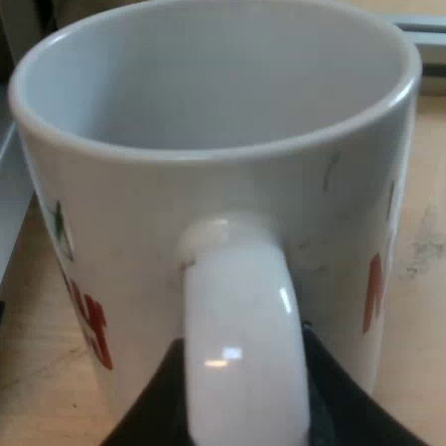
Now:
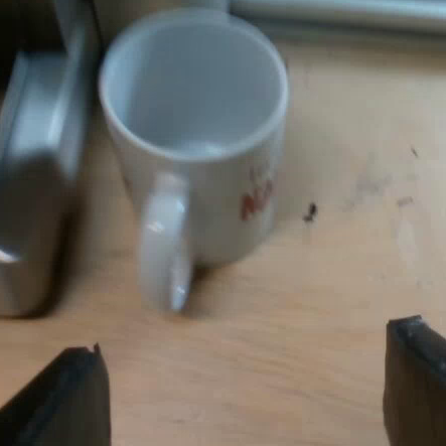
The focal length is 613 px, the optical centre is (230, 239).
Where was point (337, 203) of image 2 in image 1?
[394, 270]
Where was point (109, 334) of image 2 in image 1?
out of view
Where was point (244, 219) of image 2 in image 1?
hidden
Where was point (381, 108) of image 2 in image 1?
[430, 154]
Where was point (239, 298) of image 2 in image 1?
hidden
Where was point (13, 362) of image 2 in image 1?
out of view
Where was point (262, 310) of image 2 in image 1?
hidden
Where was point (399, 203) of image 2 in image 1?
out of view
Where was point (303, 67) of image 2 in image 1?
hidden
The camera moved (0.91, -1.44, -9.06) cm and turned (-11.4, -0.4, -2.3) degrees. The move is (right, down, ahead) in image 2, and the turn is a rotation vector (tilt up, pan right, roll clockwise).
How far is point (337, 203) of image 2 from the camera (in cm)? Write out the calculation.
Same point in image 1: (394, 270)
Lens distortion: small
Corrected for the turn = (394, 270) rotated by (11.4, 0.4, 2.3) degrees = (401, 154)
Shift in x = 401 − 337 = 64 px
Pixels from centre = 401 − 230 = 171 px
Depth = (focal length × move right − pixels from centre × move ahead) ÷ shift = (613 × 0.91 − 171 × (-9.06)) ÷ 64 = (557.83 − (-1549.26)) ÷ 64 = 2107.09 ÷ 64 = 32.9 cm
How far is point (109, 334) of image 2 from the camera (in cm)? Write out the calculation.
Same point in image 1: out of view, so can't triangulate
Depth ≈ 29.3 cm
